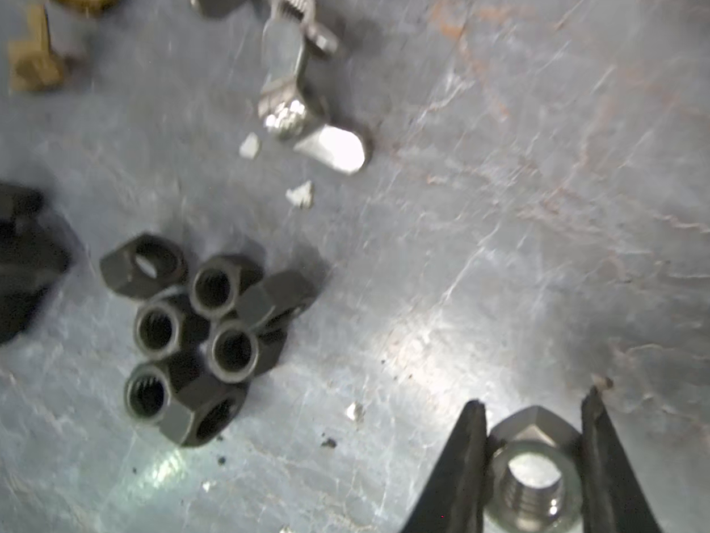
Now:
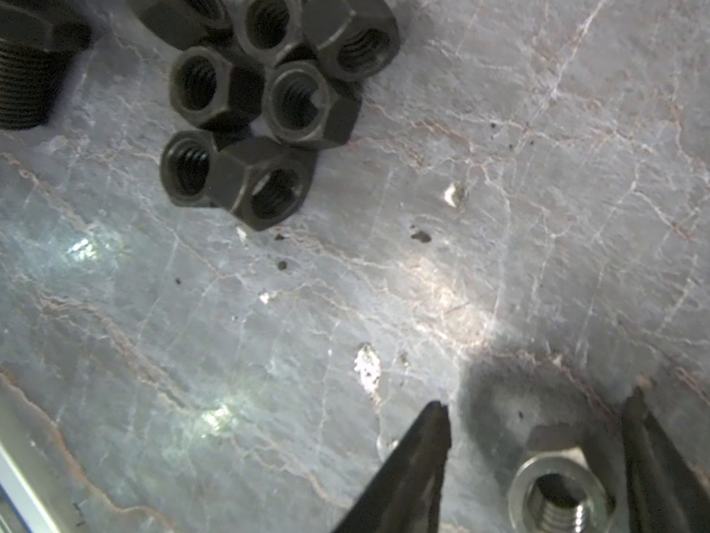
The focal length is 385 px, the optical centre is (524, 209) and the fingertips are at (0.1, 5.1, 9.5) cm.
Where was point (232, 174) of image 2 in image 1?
[181, 419]
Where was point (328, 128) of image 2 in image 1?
[257, 368]
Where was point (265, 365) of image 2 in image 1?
out of view
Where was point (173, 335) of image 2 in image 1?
[129, 516]
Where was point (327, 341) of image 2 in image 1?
[255, 523]
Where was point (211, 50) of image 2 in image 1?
[167, 305]
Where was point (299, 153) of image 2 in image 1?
[234, 387]
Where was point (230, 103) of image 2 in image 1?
[182, 344]
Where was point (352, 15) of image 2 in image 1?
[274, 307]
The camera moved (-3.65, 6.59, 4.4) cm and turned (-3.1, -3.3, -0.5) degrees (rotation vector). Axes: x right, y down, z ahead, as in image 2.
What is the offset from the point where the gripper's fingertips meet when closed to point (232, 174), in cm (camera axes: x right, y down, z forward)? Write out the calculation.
In image 1: (181, 419)
Lens distortion: small, but non-square pixels can throw off triangulation
Estimated depth ≈ 9.6 cm
Right of the camera = (x - centre x) × depth / focal length = (232 - 524) × 9.6 / 385 = -7.3 cm
Down from the camera = (y - centre y) × depth / focal length = (174 - 209) × 9.6 / 385 = -0.9 cm
From the fingertips = (right, down, depth) - fingertips = (-7.3, -0.9, 9.6) - (0.1, 5.1, 9.5) = (-7.4, -6.0, 0.1) cm
Would closing now pinch that exact spot? no
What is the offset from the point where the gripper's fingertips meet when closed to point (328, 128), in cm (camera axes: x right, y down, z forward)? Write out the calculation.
In image 1: (257, 368)
Lens distortion: small, but non-square pixels can throw off triangulation
Estimated depth ≈ 10.4 cm
Right of the camera ≈ -5.3 cm
Down from the camera ≈ -2.0 cm
From the fingertips = (right, down, depth) - fingertips = (-5.3, -2.0, 10.4) - (0.1, 5.1, 9.5) = (-5.4, -7.1, 0.9) cm
Would closing now pinch that exact spot? no
